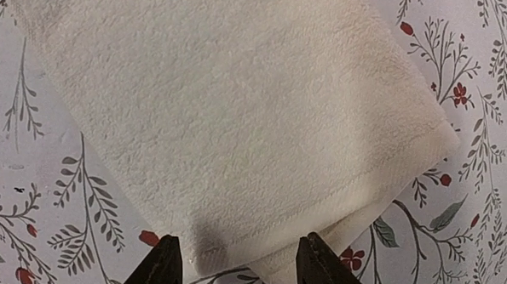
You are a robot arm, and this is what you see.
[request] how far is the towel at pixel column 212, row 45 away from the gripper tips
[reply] 7.6 centimeters
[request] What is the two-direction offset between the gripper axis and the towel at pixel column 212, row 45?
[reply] left 1.0 centimeters, then up 5.9 centimeters
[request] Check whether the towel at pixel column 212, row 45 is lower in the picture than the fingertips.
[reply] no
